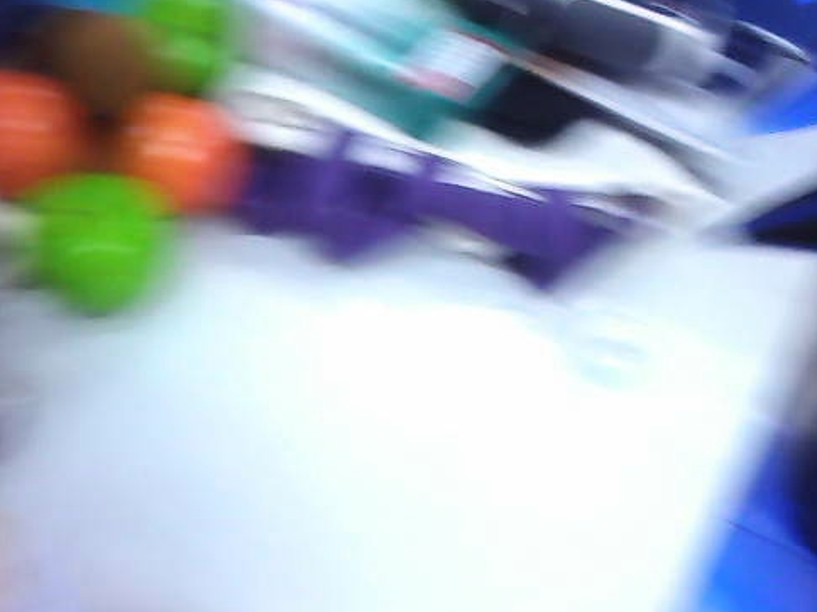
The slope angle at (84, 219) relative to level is 17 deg.
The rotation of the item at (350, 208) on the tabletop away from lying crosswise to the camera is 7 deg.
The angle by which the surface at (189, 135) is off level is 47 deg.
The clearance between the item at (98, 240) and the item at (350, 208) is 4.2 centimetres.
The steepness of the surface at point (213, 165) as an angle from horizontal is 65 deg.
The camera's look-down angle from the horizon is 51 deg.
